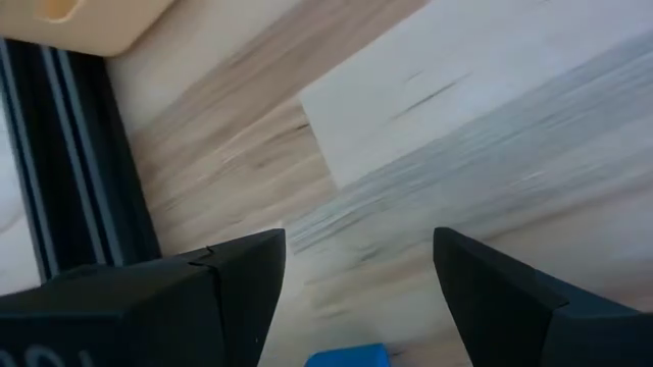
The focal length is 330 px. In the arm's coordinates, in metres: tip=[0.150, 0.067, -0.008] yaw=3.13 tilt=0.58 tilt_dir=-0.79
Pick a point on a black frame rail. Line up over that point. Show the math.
Black frame rail: pixel (61, 162)
Spot straight below the gripper: (370, 240)
Offset right in the picture ≈ -0.167 m
Offset up in the picture ≈ 0.036 m
Picture right, in the arm's axes = (cos(yaw), sin(yaw)) = (cos(3.13), sin(3.13)) = (-1.000, 0.012)
Picture up, in the arm's axes = (-sin(yaw), cos(yaw)) = (-0.012, -1.000)
Move = offset right × picture right + offset up × picture up = -0.167 × (-1.000, 0.012) + 0.036 × (-0.012, -1.000) = (0.167, -0.038) m
New position = tip + move = (0.150, 0.067) + (0.167, -0.038) = (0.317, 0.029) m
Length of the move = √(0.167² + (-0.038)²) = 0.171 m
Lined up before the move (within 0.02 m)? 0.171 ≥ 0.02, so no
